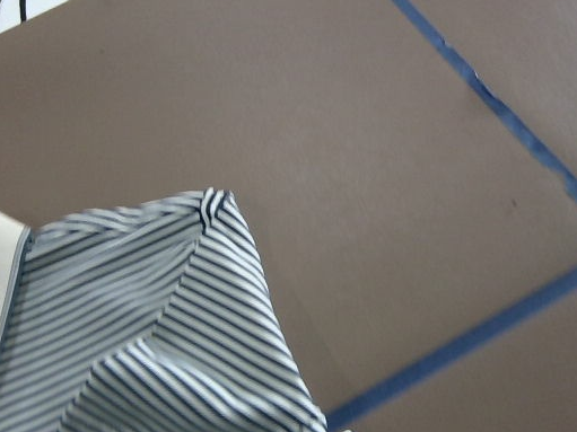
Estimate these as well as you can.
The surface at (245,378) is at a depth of 27 centimeters.
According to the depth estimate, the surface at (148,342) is 29 centimeters from the camera.
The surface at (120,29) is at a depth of 43 centimeters.
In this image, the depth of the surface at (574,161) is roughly 31 centimeters.
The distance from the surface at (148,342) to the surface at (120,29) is 27 centimeters.
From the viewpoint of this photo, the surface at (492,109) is 33 centimeters away.
